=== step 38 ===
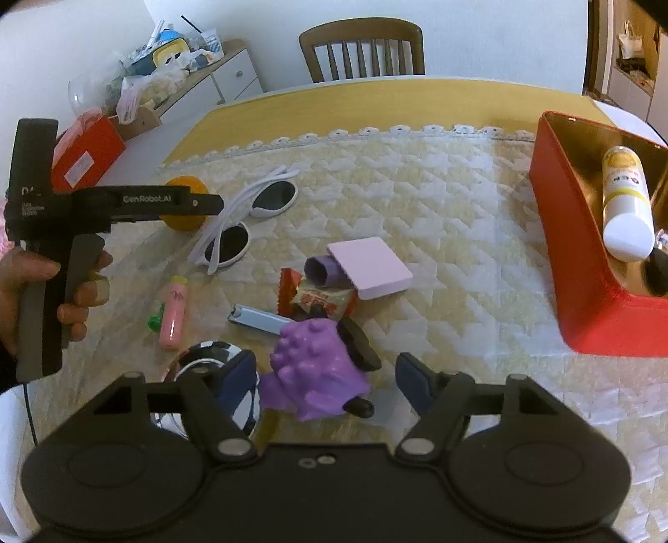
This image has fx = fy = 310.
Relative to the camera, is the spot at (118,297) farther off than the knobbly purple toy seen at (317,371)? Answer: yes
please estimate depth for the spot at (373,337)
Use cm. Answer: 18.4cm
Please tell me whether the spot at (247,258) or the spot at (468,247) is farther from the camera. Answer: the spot at (247,258)
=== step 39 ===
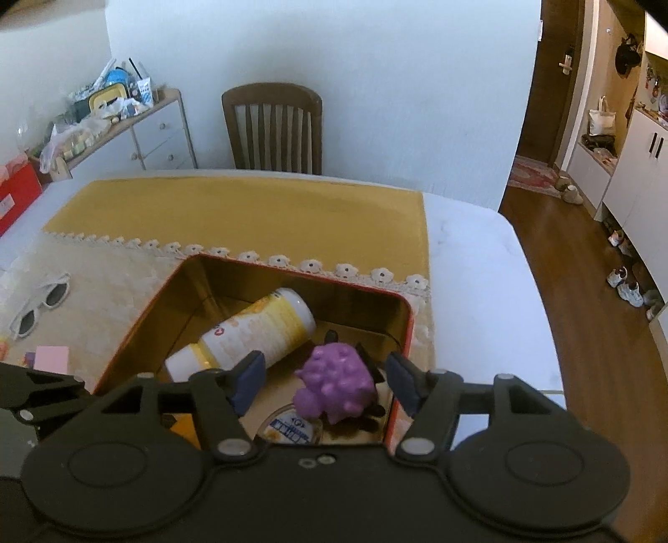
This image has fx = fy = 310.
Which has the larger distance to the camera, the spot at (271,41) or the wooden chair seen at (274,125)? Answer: the wooden chair seen at (274,125)
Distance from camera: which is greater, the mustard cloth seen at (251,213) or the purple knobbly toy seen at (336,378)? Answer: the mustard cloth
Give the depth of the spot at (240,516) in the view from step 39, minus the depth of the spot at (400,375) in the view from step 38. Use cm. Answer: -9.3cm
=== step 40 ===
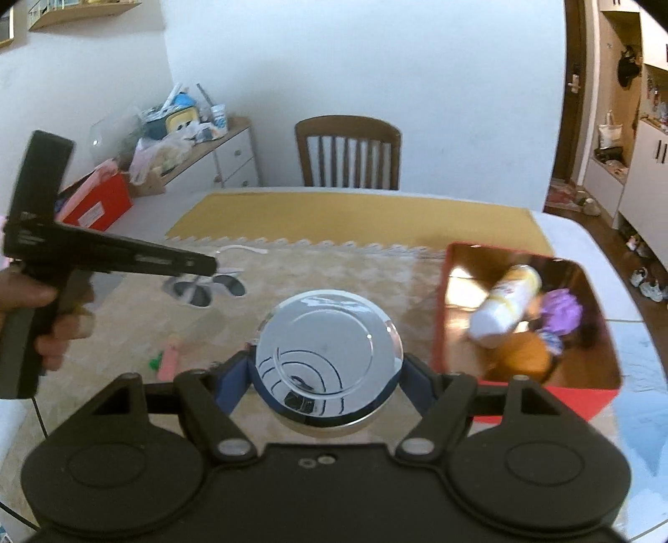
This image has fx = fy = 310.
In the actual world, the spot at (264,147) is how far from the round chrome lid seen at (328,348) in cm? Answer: 129.8cm
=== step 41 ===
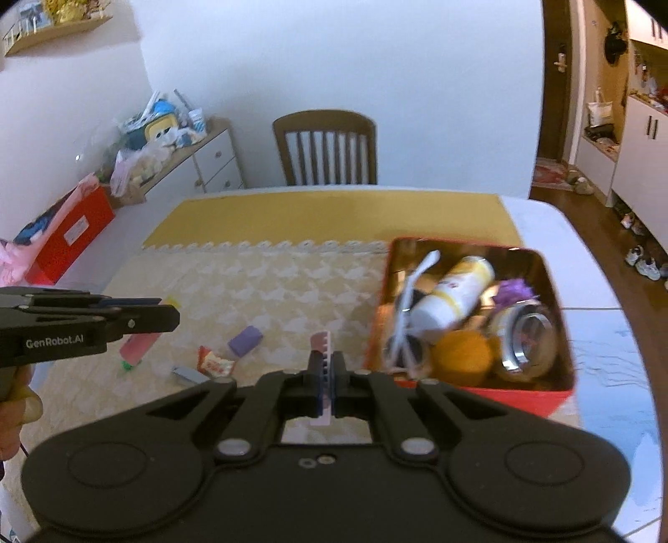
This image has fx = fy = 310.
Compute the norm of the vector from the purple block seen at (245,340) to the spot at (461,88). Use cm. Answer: 113.8cm
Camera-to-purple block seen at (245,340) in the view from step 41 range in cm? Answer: 33.3cm
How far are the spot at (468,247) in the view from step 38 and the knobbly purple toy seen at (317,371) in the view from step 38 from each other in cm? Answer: 13.9cm
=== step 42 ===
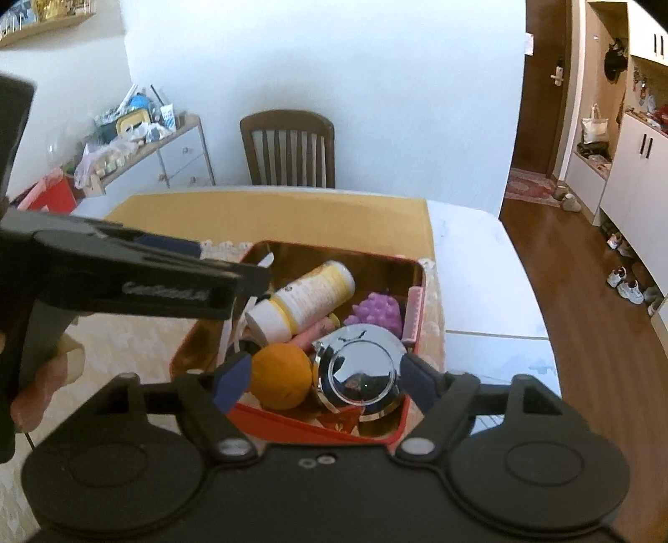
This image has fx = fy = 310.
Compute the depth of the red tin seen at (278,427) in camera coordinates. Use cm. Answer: 19.2cm
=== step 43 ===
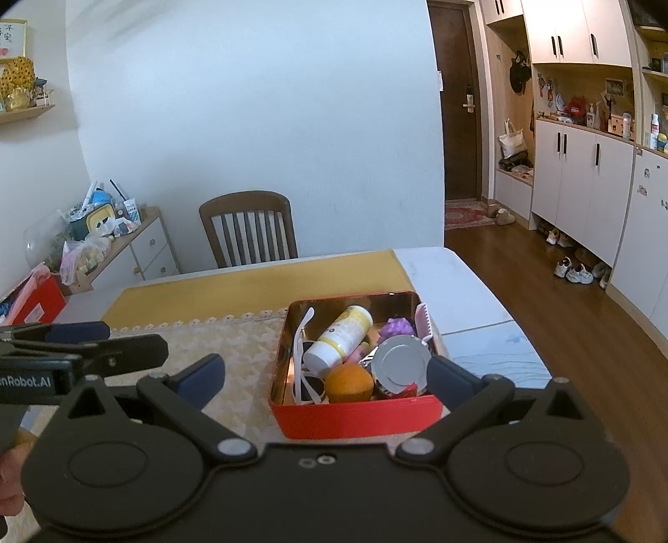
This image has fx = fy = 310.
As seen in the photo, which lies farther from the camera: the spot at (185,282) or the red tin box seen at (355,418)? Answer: the spot at (185,282)
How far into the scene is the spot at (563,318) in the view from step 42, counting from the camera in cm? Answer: 119.0cm
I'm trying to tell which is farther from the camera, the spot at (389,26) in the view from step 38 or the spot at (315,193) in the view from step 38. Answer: the spot at (389,26) in the view from step 38
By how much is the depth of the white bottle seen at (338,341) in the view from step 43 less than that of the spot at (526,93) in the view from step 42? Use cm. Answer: 145.4cm
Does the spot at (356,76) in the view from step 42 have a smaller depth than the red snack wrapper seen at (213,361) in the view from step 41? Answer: no
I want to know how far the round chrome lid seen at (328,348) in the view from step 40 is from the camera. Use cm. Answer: 12.2cm
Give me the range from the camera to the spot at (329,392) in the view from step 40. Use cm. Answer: 11.2cm
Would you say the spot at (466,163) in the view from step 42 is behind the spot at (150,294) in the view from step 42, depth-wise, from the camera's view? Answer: yes
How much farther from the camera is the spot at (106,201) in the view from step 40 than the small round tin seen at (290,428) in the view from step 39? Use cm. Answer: 41.9cm
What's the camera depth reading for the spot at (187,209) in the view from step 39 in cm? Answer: 39.7cm
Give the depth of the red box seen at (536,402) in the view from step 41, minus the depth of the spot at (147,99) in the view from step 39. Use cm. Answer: -64.9cm
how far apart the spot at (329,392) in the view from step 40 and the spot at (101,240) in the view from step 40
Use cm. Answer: 15.3cm
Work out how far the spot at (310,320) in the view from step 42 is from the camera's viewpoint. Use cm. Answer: 28.2cm
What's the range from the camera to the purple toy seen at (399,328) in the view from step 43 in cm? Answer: 37.5cm
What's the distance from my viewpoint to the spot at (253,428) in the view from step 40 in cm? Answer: 25.5cm
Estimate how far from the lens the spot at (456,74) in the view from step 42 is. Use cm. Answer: 84.0cm
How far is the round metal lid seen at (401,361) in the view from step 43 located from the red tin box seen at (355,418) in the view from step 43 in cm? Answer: 8.5cm
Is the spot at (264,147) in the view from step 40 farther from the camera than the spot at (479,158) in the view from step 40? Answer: yes
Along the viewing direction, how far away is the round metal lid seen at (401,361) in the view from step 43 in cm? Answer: 33.4cm
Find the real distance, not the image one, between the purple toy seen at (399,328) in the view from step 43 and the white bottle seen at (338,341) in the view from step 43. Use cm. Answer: 7.6cm
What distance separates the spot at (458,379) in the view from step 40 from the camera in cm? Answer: 9.2cm
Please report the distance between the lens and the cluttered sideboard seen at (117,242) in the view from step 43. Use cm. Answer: 98.1cm
